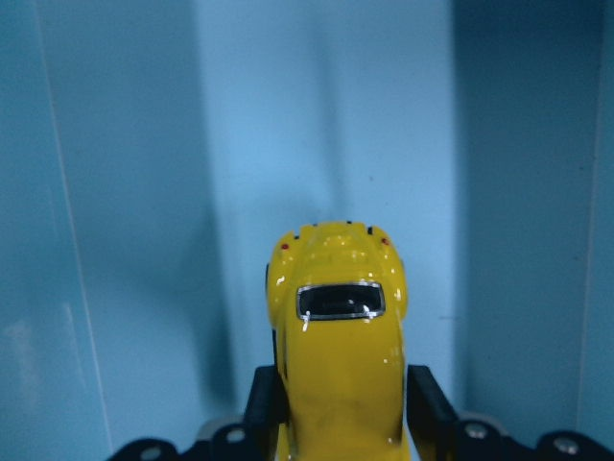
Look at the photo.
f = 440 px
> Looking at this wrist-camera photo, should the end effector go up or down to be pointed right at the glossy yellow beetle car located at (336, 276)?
Up, as the camera sees it.
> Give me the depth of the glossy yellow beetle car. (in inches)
Looks like 5.6 inches.
